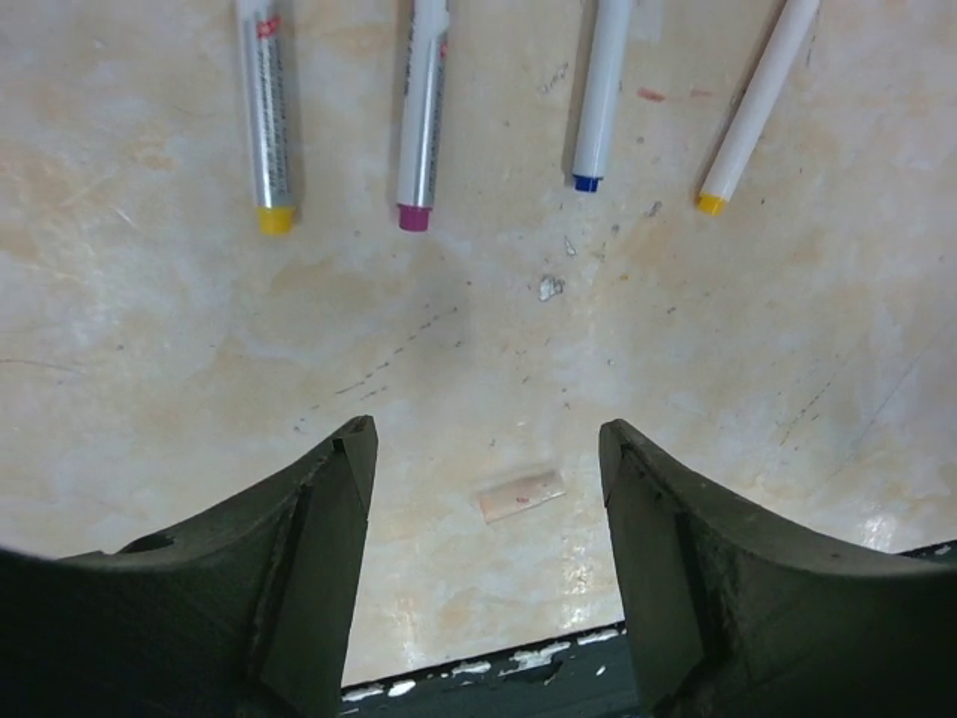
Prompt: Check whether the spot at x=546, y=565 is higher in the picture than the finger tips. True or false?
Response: false

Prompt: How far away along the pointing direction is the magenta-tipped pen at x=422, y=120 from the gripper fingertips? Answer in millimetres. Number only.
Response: 71

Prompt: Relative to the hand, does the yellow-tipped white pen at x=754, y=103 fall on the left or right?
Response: right

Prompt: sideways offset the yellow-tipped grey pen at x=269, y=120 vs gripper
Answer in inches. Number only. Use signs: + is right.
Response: -2

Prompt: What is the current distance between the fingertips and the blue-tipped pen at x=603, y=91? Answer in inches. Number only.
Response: 4

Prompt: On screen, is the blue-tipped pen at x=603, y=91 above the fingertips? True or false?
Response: true

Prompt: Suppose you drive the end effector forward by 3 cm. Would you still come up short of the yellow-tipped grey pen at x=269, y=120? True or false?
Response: true

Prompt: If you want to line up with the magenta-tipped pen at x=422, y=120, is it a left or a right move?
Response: left

